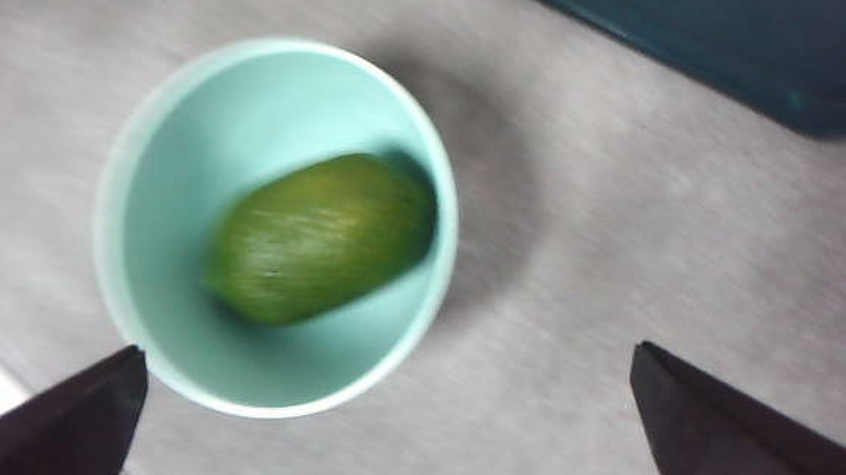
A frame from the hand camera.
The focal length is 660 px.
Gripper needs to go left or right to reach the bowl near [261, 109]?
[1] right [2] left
[2] left
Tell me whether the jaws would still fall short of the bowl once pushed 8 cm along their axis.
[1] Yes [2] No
[1] Yes
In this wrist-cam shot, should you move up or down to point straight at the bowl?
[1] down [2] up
[2] up
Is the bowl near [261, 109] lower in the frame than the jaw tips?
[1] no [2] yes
[1] no
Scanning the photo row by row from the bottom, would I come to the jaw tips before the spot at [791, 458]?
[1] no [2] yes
[1] no
